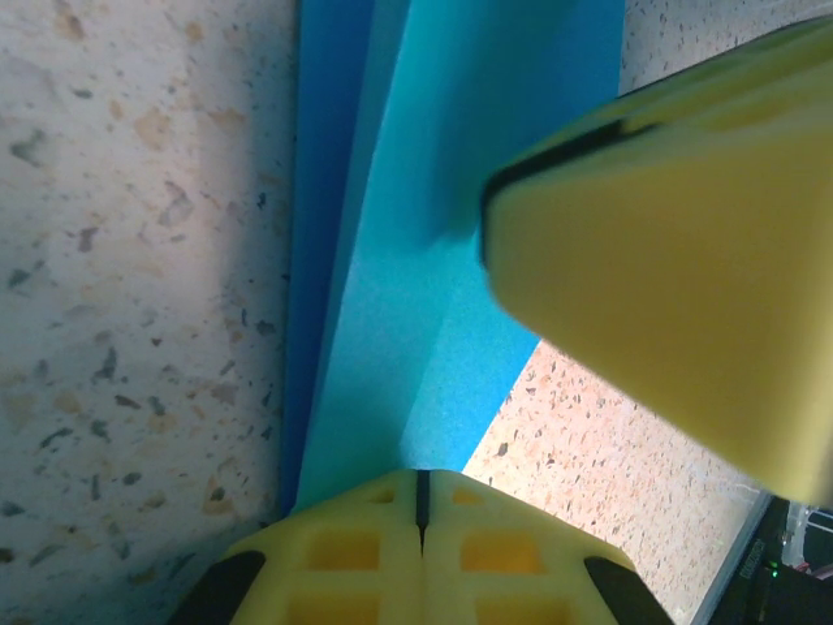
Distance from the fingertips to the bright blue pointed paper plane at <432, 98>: 6.8 centimetres.
